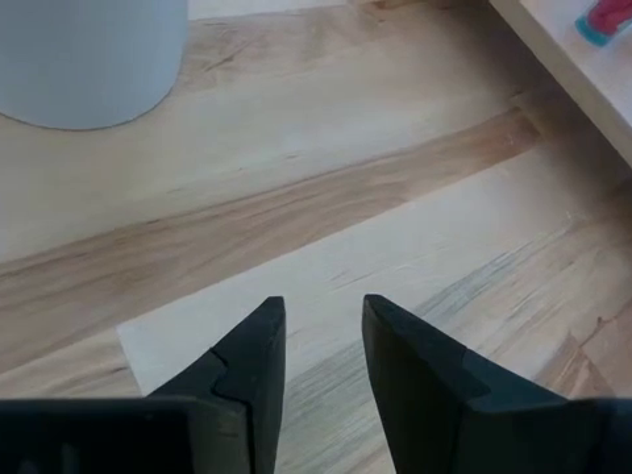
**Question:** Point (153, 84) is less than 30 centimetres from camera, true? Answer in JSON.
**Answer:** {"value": true}

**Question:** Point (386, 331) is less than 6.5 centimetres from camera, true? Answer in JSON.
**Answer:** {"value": false}

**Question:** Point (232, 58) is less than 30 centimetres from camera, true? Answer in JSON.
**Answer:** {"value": true}

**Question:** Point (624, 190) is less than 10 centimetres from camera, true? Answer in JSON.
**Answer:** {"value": false}

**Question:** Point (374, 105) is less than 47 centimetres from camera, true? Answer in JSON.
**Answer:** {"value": true}

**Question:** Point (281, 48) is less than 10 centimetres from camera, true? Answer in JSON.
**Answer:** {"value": false}

